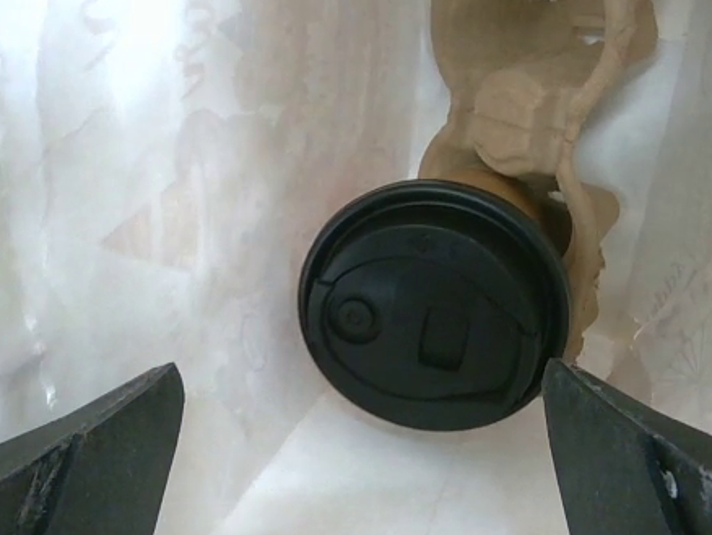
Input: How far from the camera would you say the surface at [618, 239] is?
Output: Around 11.3in.
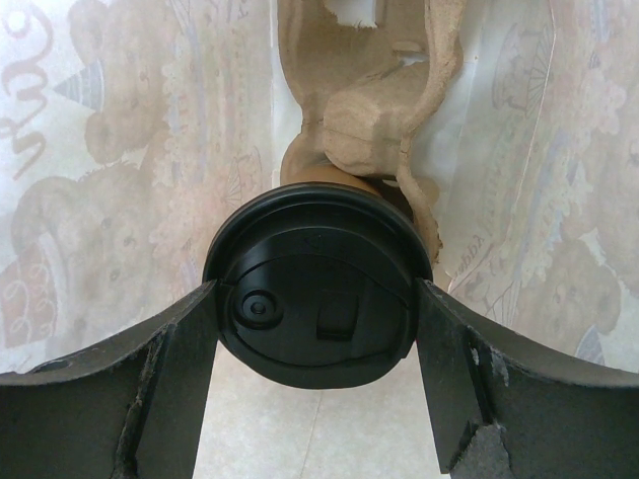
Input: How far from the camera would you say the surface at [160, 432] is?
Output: Around 3.6in.
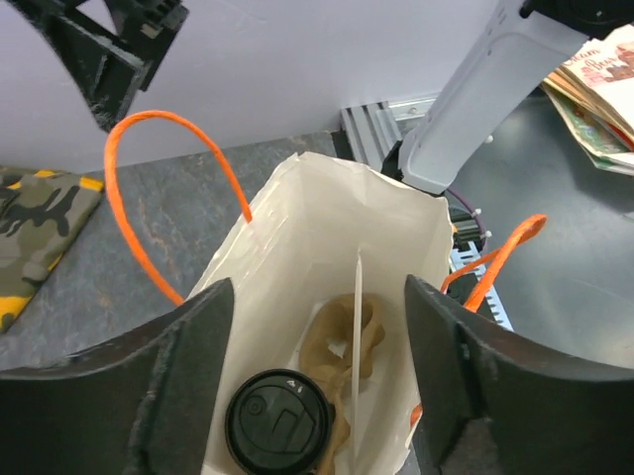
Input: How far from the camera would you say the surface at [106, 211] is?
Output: Around 24.7in.
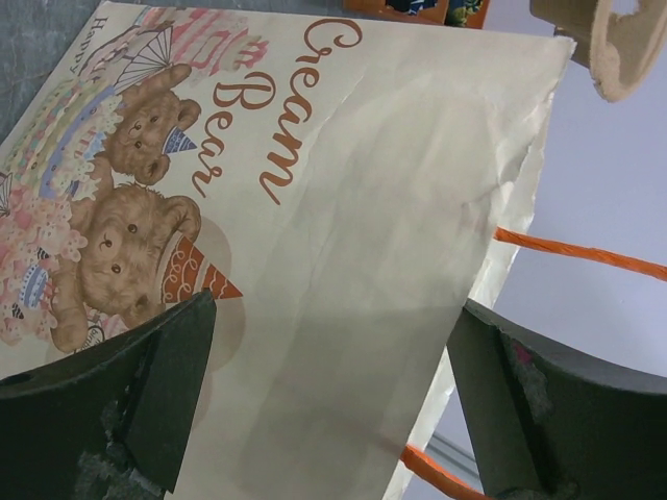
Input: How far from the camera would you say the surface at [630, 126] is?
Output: Around 23.1in.
